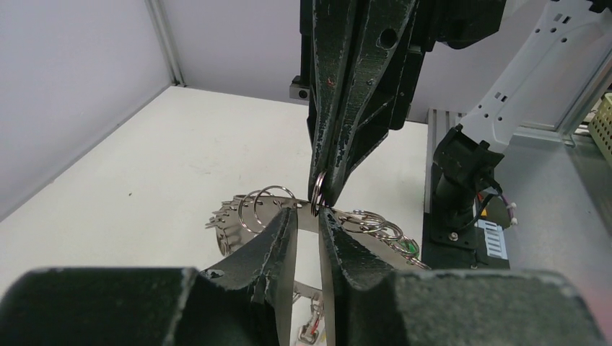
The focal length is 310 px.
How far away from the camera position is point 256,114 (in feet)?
2.46

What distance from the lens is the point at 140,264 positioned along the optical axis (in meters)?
0.47

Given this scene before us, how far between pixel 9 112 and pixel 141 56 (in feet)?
1.09

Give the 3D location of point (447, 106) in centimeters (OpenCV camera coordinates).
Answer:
(33.6, -17.1, 76.6)

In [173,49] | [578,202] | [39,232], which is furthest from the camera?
[173,49]

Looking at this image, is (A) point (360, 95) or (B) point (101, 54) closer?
(A) point (360, 95)

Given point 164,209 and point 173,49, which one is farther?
point 173,49

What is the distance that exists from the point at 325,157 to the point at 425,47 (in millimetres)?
88

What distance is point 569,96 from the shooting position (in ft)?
2.13

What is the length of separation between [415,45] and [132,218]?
52.8 cm

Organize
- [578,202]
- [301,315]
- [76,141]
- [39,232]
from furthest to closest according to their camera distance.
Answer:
[76,141] > [578,202] > [39,232] > [301,315]

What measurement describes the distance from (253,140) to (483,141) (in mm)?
441

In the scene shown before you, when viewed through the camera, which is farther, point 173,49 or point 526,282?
point 173,49

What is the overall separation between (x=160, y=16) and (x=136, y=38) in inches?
3.81

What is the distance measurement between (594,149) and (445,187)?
1.354 ft

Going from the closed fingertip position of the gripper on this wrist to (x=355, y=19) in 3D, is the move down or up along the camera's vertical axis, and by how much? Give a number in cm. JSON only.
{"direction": "up", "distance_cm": 9.2}

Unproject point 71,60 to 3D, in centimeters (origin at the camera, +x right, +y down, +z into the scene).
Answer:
(-47.2, -22.8, 60.9)

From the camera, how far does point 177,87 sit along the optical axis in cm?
84.8

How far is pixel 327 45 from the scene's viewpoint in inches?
5.70

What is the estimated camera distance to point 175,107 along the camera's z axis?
2.548 feet

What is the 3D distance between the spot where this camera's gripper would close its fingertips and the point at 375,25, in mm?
92

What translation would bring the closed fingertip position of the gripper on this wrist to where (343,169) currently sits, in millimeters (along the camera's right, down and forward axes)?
(18, -21, 6)

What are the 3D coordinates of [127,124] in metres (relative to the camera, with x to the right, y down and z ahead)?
(-0.428, -0.121, 0.726)

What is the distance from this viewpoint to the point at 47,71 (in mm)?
572

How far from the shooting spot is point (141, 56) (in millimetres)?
777

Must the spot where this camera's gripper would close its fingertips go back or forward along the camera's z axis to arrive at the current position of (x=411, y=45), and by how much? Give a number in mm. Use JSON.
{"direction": "forward", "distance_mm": 21}

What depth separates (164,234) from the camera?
507 mm
